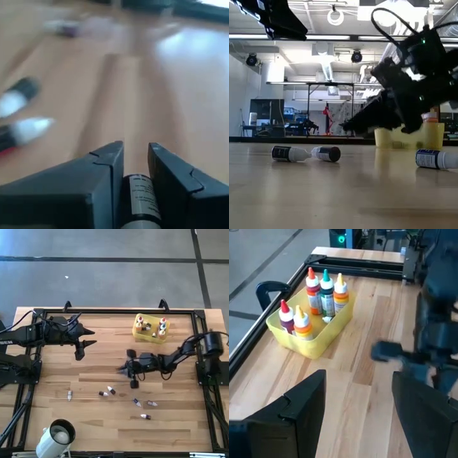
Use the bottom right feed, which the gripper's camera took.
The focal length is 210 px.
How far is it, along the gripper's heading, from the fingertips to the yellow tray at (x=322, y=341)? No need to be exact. 31 centimeters
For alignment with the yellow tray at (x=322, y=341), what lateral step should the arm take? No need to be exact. 6 centimeters left
